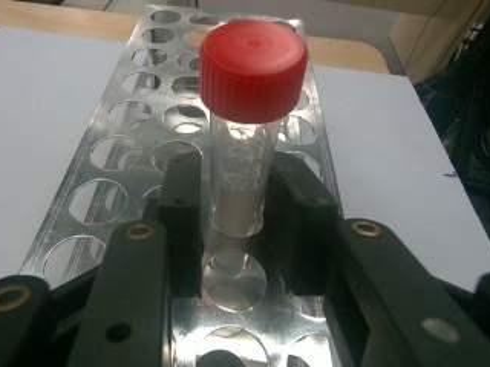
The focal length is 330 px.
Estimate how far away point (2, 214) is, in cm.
19.0
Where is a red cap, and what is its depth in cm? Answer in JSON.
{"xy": [253, 51], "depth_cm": 5.5}
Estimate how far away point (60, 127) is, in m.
0.24
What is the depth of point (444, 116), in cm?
120.8
